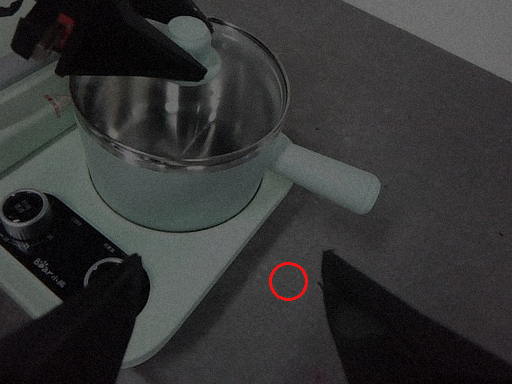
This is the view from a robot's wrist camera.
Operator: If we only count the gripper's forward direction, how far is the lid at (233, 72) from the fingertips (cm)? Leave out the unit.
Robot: 22
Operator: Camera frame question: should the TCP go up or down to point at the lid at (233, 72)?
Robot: up
